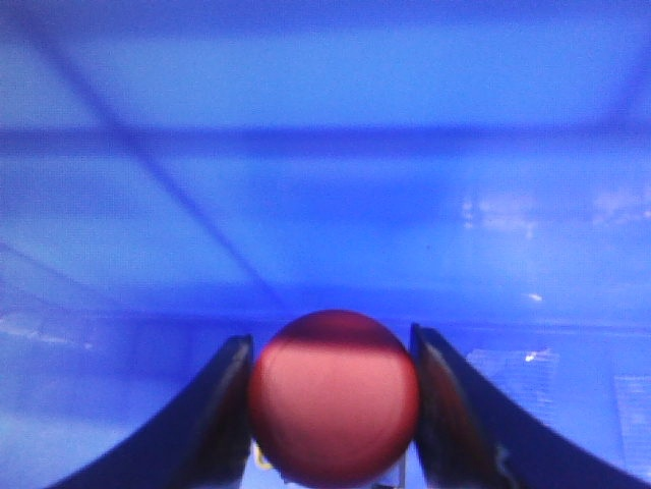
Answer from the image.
[INFO] Distance (pixel 344,200, the red button at 334,395): 39 millimetres
[INFO] Distance (pixel 234,143, pixel 358,302): 85 millimetres
[INFO] Distance (pixel 180,393, pixel 21,400): 132 millimetres
[INFO] Distance (pixel 171,456, pixel 161,104): 48 millimetres
